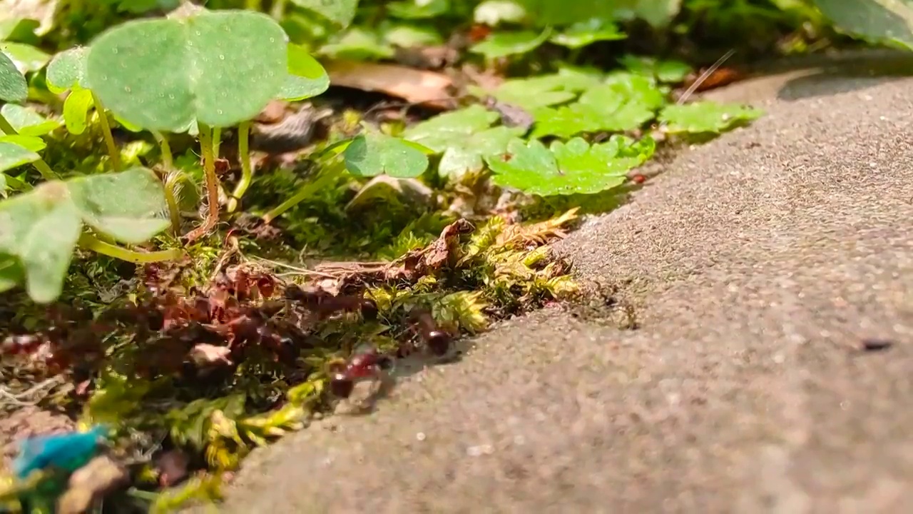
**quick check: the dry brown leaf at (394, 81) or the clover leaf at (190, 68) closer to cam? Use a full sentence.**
Of the two, the dry brown leaf at (394, 81) and the clover leaf at (190, 68), the one nearest the camera is the clover leaf.

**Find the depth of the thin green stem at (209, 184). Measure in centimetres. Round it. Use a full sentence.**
The depth of the thin green stem at (209, 184) is 7 centimetres.

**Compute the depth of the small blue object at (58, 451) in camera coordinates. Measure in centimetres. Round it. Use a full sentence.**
Seen from the camera, the small blue object at (58, 451) lies at a depth of 5 centimetres.

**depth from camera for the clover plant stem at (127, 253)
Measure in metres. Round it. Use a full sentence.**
The estimated depth of the clover plant stem at (127, 253) from the camera is 0.06 metres.

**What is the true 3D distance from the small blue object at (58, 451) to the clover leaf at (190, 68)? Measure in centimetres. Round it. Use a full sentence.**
The real-world distance between the small blue object at (58, 451) and the clover leaf at (190, 68) is approximately 2 centimetres.

